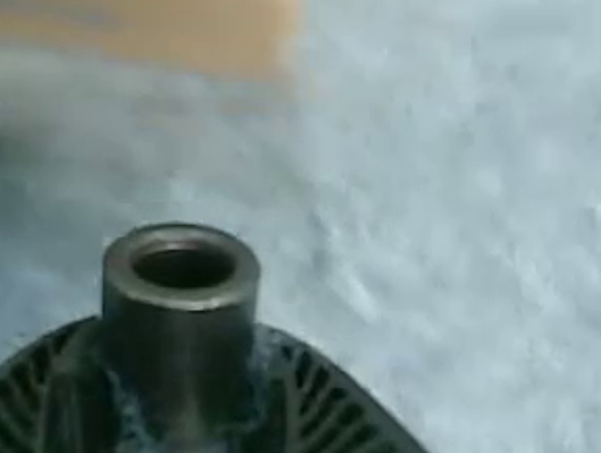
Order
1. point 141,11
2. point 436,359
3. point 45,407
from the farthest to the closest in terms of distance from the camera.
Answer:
1. point 436,359
2. point 141,11
3. point 45,407

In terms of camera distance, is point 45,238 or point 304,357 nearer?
point 304,357

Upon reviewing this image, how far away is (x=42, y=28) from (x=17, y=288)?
0.177ft

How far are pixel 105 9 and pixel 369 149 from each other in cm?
6.2

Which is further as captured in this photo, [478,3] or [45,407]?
[478,3]

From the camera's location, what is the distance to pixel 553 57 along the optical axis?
20.4 cm

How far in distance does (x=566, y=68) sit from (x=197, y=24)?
81mm

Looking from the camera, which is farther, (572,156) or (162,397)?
(572,156)

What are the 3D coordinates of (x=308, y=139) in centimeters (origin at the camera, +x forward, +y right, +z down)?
(19.9, 0.2, -1.8)

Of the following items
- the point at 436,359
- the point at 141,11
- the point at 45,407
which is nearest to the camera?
the point at 45,407

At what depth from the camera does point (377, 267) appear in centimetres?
19.6

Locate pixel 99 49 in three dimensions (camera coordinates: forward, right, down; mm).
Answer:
(197, -43, -38)

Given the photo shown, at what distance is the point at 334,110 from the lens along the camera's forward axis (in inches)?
7.88

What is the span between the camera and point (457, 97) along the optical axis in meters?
0.202

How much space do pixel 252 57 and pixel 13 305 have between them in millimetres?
70

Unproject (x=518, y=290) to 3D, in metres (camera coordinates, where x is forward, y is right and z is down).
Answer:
(0.197, 0.044, 0.013)

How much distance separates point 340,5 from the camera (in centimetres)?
20.3

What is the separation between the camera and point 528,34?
204 millimetres

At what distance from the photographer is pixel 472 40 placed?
20.3cm

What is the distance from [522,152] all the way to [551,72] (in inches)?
0.73

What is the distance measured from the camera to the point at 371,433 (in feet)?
0.355

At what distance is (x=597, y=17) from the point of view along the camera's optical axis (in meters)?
0.205

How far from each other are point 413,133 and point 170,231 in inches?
3.54
